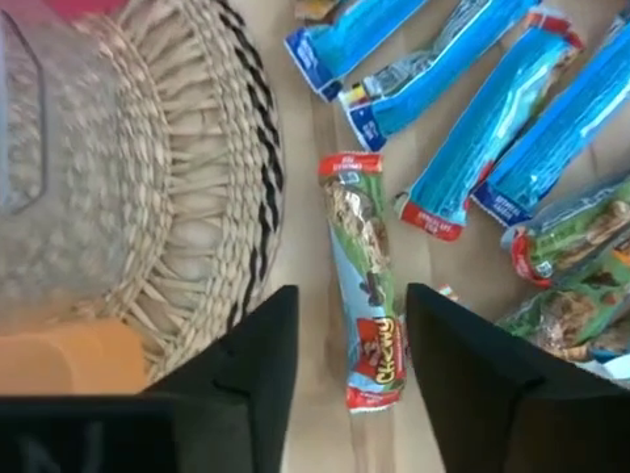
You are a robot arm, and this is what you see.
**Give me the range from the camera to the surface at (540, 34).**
About 21.4 cm

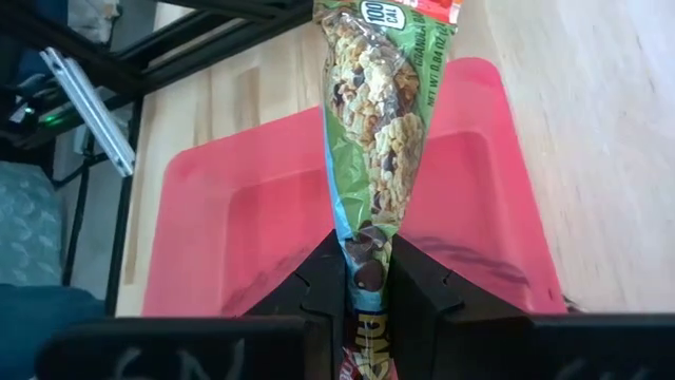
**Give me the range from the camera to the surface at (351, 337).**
About 8.6 cm

